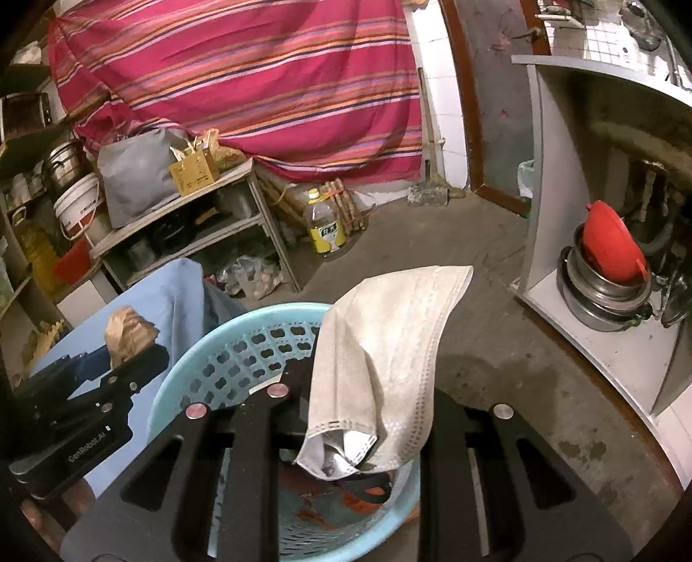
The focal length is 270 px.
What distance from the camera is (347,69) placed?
1.039 m

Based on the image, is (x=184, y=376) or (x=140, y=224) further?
(x=140, y=224)

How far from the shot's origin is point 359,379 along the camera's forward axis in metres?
0.076

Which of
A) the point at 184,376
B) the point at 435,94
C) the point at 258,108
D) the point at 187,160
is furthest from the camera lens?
the point at 435,94

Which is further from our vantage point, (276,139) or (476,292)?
(276,139)

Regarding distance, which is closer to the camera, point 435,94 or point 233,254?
point 233,254

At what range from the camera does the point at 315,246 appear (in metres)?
1.249

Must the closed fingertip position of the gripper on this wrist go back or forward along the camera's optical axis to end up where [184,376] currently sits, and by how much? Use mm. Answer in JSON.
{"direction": "forward", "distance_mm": 95}

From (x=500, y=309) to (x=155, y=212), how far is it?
1311 mm

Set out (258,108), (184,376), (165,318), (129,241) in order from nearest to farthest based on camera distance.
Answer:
1. (184,376)
2. (165,318)
3. (129,241)
4. (258,108)

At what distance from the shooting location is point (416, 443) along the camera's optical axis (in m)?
0.061

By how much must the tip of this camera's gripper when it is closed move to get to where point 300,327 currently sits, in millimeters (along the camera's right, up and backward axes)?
(-48, -18, -145)

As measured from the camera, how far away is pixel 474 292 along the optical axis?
89.8 cm

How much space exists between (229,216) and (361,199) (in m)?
0.783

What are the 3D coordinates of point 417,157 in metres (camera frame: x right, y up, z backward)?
(0.424, 0.704, -1.442)

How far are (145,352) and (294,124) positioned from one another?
1272 millimetres

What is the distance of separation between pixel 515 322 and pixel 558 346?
17.6 cm

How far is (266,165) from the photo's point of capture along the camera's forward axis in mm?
1189

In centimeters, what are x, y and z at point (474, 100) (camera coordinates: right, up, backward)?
(69.3, 94.1, -108.5)

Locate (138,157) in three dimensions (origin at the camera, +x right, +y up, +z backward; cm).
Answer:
(-79.1, 45.0, -71.1)

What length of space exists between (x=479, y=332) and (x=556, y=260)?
1.133 ft

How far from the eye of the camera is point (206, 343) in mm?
248

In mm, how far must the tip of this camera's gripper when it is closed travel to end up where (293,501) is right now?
280

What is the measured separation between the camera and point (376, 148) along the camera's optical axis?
1322mm

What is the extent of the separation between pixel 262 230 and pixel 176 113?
746 millimetres

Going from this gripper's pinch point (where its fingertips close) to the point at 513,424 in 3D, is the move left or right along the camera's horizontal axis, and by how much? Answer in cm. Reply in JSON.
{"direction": "right", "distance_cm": 4.7}

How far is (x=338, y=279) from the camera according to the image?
3.777 ft
